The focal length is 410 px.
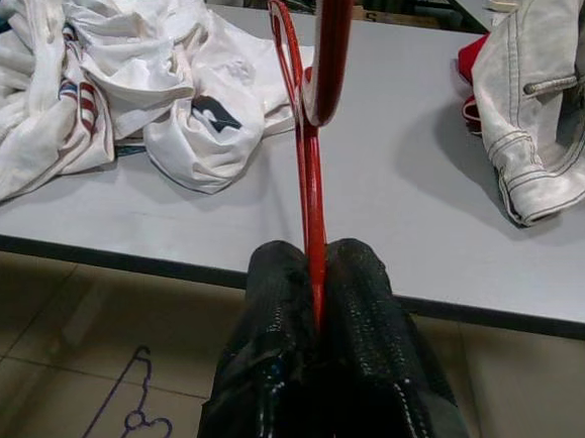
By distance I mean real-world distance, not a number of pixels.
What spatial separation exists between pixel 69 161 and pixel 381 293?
0.307 metres

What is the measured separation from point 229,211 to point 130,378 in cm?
76.3

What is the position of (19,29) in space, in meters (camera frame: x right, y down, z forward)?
(-0.249, -0.173, 0.372)

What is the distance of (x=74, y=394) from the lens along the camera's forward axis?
2.834ft

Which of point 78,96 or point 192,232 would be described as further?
point 78,96

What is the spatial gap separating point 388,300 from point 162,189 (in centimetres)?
27.3

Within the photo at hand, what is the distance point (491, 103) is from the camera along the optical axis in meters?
0.330

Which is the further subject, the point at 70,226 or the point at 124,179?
the point at 124,179

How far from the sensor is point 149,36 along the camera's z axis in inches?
14.13

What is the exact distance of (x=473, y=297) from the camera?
0.839ft

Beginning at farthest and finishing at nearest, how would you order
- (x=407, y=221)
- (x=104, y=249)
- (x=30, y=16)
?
(x=30, y=16) > (x=407, y=221) > (x=104, y=249)

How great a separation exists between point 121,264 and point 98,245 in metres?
0.020

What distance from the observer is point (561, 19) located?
0.324 meters

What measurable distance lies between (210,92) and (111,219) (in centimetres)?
13.8

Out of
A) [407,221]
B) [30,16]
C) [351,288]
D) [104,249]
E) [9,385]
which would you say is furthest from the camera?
[9,385]

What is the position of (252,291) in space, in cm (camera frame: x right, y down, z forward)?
(-0.7, 1.3, 7.4)

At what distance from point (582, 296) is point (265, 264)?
26.9cm

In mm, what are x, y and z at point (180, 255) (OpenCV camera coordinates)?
(-72, 24, 262)

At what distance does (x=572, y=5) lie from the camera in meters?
0.324

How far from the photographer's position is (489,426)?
893 mm

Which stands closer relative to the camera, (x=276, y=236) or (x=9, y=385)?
(x=276, y=236)

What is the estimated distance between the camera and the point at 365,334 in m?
0.063

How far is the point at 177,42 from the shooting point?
0.386 metres
